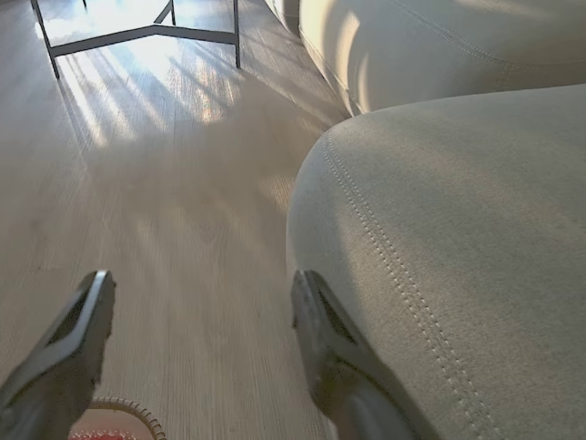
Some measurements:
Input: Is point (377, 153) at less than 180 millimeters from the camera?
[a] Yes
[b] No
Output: b
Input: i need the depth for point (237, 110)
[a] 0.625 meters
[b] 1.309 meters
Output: b
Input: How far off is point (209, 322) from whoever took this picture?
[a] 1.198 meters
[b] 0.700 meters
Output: b
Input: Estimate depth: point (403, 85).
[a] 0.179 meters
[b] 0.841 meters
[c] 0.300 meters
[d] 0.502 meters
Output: b
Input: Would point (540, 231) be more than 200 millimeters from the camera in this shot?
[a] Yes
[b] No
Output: a
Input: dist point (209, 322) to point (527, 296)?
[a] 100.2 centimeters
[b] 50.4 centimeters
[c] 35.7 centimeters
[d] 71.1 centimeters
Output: b
